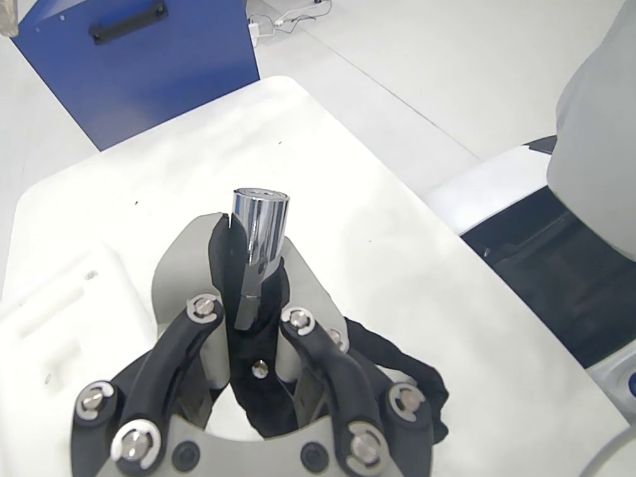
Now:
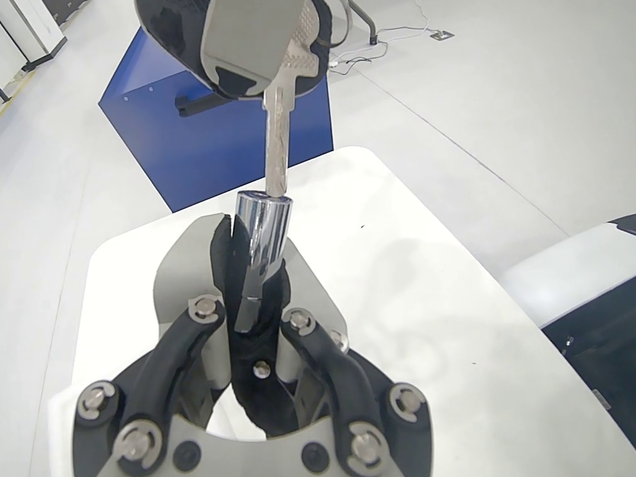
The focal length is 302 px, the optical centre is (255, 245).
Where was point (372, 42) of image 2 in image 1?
[317, 1]
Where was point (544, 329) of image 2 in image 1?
[463, 237]
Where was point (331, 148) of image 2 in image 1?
[257, 78]
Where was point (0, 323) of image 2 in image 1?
out of view
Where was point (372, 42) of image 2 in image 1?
[317, 0]
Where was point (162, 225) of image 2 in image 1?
[90, 165]
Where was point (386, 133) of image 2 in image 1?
[330, 89]
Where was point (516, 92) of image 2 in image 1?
[452, 45]
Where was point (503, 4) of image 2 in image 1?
out of view
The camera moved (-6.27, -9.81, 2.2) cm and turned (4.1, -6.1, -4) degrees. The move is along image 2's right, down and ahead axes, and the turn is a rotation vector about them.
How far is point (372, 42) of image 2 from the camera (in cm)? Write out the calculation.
In image 1: (317, 0)
Lens distortion: too large to triangulate
Estimated depth ≈ 218.5 cm
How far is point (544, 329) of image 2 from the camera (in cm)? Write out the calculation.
In image 1: (463, 237)
Lens distortion: too large to triangulate
Estimated depth ≈ 52.9 cm
